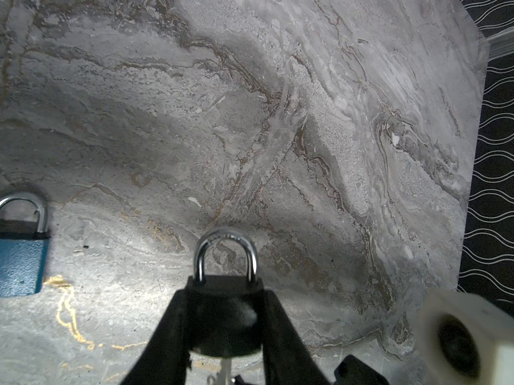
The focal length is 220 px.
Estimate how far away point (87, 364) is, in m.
0.167
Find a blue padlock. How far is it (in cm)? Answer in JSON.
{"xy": [8, 255], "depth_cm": 13.6}
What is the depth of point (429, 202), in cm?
38.4
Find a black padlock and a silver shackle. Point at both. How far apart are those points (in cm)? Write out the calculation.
Black padlock: pixel (226, 300), depth ≈ 8.1 cm
Silver shackle: pixel (23, 195), depth ≈ 14.4 cm
Offset in the image plane ≈ 14.0 cm
Depth offset = 14.4 - 8.1 = 6.3 cm
Distance = √(offset in the image plane² + depth offset²) = √(14.0² + 6.3²) = 15.4 cm
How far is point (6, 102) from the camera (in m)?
0.143
